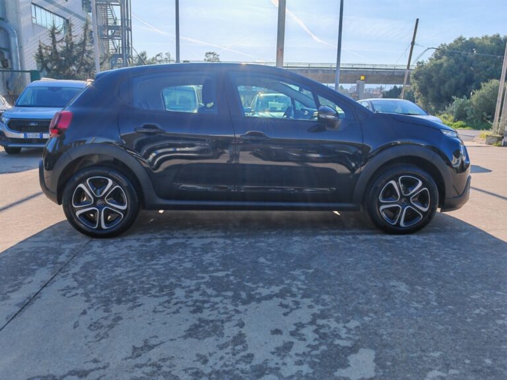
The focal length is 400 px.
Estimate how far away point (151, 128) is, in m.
3.075
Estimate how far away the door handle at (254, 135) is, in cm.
317.3
